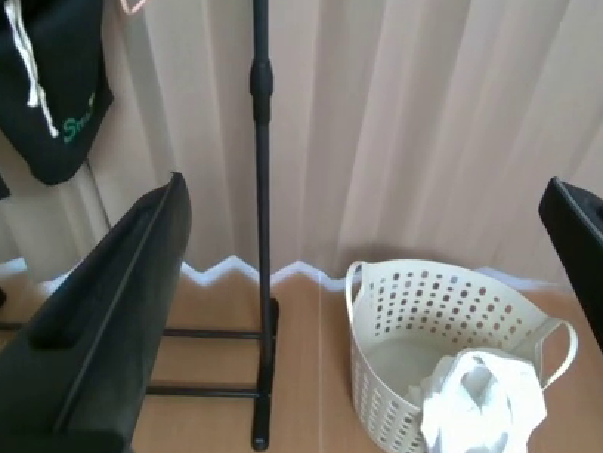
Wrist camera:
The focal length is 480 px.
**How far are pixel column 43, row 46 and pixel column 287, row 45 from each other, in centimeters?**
About 45.0 centimeters.

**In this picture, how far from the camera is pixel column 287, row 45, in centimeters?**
About 94.7 centimeters from the camera.

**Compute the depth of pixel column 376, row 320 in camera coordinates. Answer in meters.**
Depth: 1.208 meters.

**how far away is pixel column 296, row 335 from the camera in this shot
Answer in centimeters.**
The depth is 133.0 centimeters.

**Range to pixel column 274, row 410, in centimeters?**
I'd say 117.9 centimeters.

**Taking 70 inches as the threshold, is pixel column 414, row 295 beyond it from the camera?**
No

